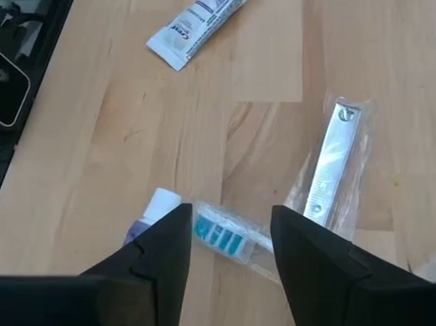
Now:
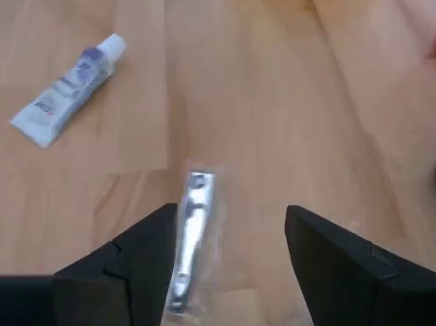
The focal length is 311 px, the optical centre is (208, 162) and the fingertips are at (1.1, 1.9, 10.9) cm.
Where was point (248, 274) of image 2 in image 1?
[387, 215]
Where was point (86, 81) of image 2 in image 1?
[223, 5]
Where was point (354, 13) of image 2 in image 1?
out of view
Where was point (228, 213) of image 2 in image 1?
[372, 149]
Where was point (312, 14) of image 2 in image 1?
out of view
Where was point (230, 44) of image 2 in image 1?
out of view
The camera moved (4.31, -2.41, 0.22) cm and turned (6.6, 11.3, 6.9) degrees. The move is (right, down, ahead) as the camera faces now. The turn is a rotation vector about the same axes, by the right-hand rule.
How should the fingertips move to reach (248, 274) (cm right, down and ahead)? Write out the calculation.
Match in image 1: (387, 215)
Lens distortion: small
Corrected for the turn = (387, 215) rotated by (-6.6, -11.3, -6.9) degrees = (322, 229)
Disparity in x = 322 - 248 = 74 px
Pixels from centre = 322 - 208 = 114 px
Depth = (focal length * move right - pixels from centre * move ahead) / disparity = (311 * 4.31 - 114 * 0.22) / 74 = (1340.41 - 25.08) / 74 = 1315.33 / 74 = 17.8 cm
Right of the camera = (x - centre x) * depth / focal length = (248 - 208) * 17.8 / 311 = 2.3 cm
Down from the camera = (y - centre y) * depth / focal length = (274 - 162) * 17.8 / 311 = 6.4 cm
Offset = (right, down, depth) - fingertips = (2.3, 6.4, 17.8) - (1.1, 1.9, 10.9) = (1.2, 4.5, 6.9) cm
Is that point where the fingertips would close? no
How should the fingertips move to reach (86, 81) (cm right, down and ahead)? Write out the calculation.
Match in image 1: (223, 5)
Lens distortion: small
Corrected for the turn = (223, 5) rotated by (-6.6, -11.3, -6.9) degrees = (146, 49)
Disparity in x = 146 - 86 = 60 px
Pixels from centre = 146 - 208 = -62 px
Depth = (focal length * move right - pixels from centre * move ahead) / disparity = (311 * 4.31 - (-62) * 0.22) / 60 = (1340.41 - (-13.64)) / 60 = 1354.05 / 60 = 22.6 cm
Right of the camera ~ -8.9 cm
Down from the camera ~ -6.0 cm
Offset = (right, down, depth) - fingertips = (-8.9, -6.0, 22.6) - (1.1, 1.9, 10.9) = (-10.0, -7.9, 11.7) cm
Is that point where the fingertips would close? no
